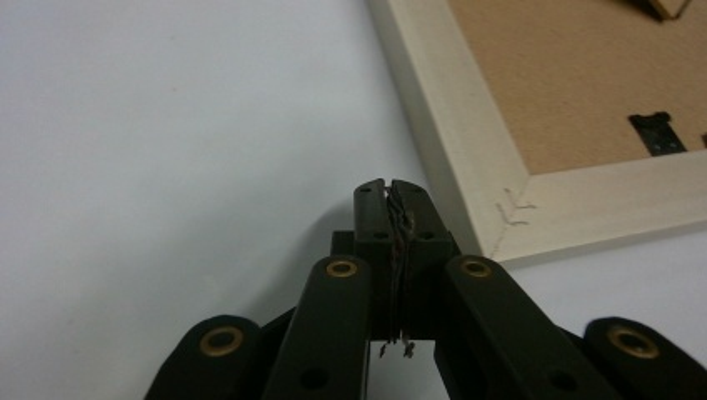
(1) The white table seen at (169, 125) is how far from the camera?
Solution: Looks like 12.4 cm.
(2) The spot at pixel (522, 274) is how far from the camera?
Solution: Looks like 11.7 cm.
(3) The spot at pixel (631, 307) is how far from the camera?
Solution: Looks like 11.4 cm.
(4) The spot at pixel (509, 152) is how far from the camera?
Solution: Looks like 13.3 cm.
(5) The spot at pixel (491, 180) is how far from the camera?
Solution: Looks like 12.7 cm.
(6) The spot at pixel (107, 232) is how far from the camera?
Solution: Looks like 10.8 cm.
